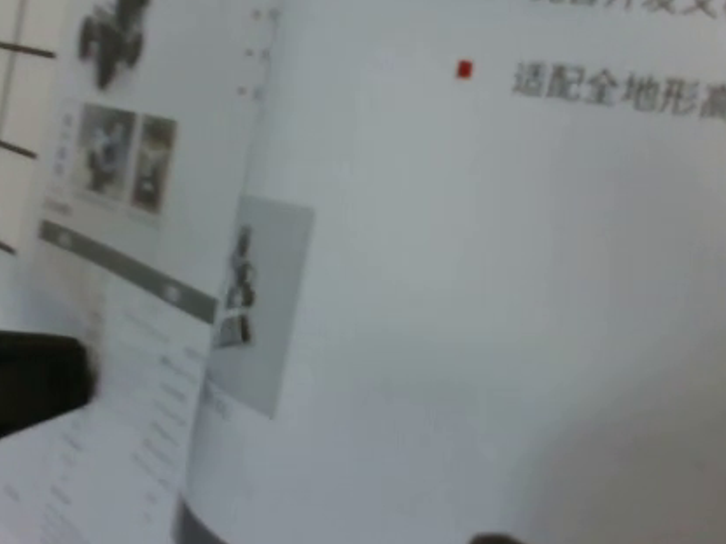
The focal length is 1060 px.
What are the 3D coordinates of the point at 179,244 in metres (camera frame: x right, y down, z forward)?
(-0.054, -0.008, 0.313)

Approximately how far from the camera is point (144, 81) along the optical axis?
0.34 meters

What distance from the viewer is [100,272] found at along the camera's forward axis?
35.3 centimetres

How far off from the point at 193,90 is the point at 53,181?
0.10 metres

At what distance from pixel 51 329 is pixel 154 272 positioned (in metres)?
0.08

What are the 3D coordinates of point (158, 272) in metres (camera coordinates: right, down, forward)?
(-0.063, 0.000, 0.322)

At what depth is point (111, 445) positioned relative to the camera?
336mm

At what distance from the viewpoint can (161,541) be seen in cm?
30.7

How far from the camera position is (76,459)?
354 millimetres

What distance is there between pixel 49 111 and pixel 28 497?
14.6cm

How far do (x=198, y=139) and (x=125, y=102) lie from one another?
0.178 feet

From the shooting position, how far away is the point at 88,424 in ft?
1.15

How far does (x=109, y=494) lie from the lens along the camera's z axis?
1.095 ft

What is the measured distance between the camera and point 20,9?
1.440 ft

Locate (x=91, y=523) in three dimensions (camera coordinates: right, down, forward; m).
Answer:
(-0.089, 0.082, 0.341)

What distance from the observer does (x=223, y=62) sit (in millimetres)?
304

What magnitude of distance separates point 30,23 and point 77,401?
171 millimetres

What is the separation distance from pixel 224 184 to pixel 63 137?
0.397 feet
